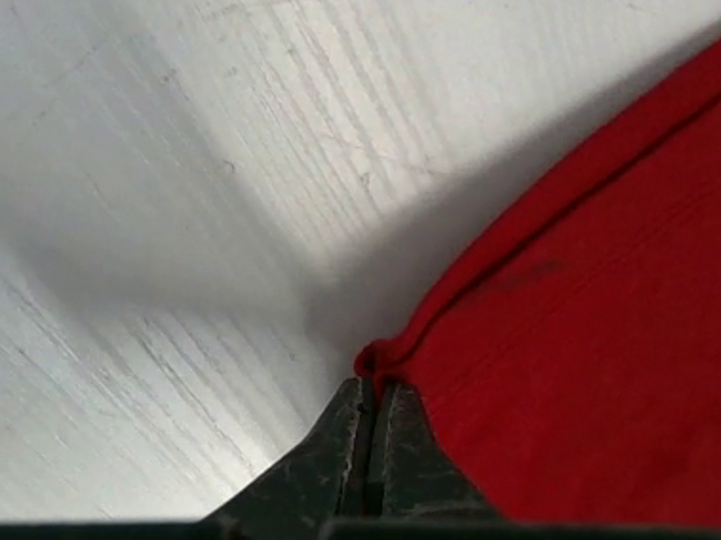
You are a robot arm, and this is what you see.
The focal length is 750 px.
Prompt: In terms of distance from the camera, by what margin does point x=689, y=341 exceed point x=383, y=497?
Response: around 10.1 cm

Prompt: Is point x=647, y=354 less than 39 cm from the camera? Write 1 for yes and 0 for no.
Response: 1

Prompt: From where this photo was taken, how far away is point x=419, y=474?
Response: around 9.4 cm

Prompt: What distance separates point x=292, y=369 from the camera?
Response: around 16.1 cm

Prompt: Is point x=288, y=381 less than 7 cm away from where the picture was taken? Write 1 for yes and 0 for no.
Response: 0

Prompt: Camera distance of point x=379, y=438?
Response: around 11.0 cm

Prompt: distance from point x=292, y=369 to point x=383, y=497?
Response: around 7.6 cm

